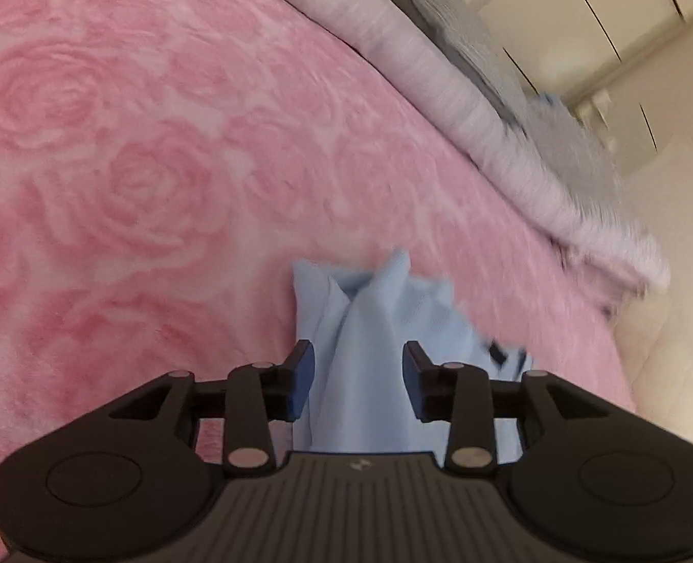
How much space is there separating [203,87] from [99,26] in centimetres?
11.1

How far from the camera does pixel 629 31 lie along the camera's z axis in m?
1.439

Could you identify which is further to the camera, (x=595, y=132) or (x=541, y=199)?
(x=595, y=132)

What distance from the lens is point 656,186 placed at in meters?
1.259

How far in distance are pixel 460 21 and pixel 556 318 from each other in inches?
23.83

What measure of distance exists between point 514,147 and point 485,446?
2.415ft

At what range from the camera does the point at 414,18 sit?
57.4 centimetres

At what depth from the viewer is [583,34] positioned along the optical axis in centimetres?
153.5

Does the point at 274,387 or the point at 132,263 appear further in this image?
the point at 132,263

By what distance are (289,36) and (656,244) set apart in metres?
1.098

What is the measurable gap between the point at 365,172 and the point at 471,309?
0.192 metres

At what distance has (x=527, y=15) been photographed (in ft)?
4.970

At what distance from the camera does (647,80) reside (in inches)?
56.59

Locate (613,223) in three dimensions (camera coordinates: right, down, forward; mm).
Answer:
(669, -136, 779)

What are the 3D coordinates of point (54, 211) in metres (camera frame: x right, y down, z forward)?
(-0.140, -0.031, 0.141)

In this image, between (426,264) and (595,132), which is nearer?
(426,264)

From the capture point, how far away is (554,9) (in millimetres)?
1455

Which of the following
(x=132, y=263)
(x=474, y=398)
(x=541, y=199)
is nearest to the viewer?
(x=474, y=398)

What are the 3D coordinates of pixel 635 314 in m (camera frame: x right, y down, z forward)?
(0.956, 0.127, 1.002)

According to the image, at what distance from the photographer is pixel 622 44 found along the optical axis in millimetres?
1518

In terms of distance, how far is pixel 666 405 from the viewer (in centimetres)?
79.8

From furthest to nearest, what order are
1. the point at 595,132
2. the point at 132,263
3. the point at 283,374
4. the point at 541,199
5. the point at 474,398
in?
the point at 595,132 → the point at 541,199 → the point at 132,263 → the point at 283,374 → the point at 474,398

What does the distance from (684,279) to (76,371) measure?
1641 millimetres
